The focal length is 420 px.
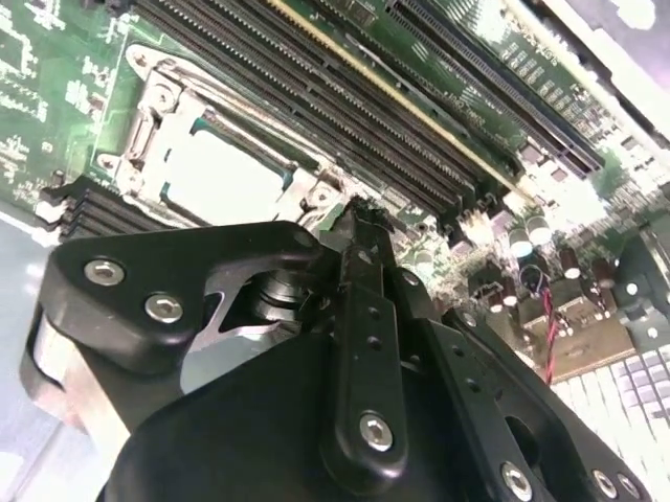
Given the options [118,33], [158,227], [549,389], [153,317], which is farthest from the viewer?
[158,227]

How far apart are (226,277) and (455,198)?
0.103 metres

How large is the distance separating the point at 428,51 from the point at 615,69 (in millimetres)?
78

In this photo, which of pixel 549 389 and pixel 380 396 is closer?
pixel 380 396

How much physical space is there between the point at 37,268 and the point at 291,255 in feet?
0.543

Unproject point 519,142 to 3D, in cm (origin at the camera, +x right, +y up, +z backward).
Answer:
(6.6, 3.8, -14.6)

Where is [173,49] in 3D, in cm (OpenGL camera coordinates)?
(-5.5, 6.8, -14.1)

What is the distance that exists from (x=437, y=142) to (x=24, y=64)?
0.510 ft

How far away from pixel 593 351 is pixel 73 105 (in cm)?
23.6

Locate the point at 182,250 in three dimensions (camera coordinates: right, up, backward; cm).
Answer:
(-3.1, 0.0, -8.5)

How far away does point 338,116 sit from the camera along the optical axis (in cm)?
14.6

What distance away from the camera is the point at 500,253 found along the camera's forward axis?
0.183 m

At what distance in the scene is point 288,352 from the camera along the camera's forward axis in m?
0.079

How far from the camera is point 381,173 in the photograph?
0.532ft

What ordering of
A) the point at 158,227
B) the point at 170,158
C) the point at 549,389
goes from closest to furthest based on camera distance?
the point at 549,389, the point at 170,158, the point at 158,227

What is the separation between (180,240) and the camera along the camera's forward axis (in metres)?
0.087

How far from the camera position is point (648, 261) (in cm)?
16.3

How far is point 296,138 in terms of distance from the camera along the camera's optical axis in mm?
157

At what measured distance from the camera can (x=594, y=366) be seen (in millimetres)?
172

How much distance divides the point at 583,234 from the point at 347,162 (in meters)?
0.101

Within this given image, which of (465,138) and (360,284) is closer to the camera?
(360,284)

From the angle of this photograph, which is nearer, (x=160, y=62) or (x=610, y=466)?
(x=610, y=466)

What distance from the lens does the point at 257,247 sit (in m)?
0.099
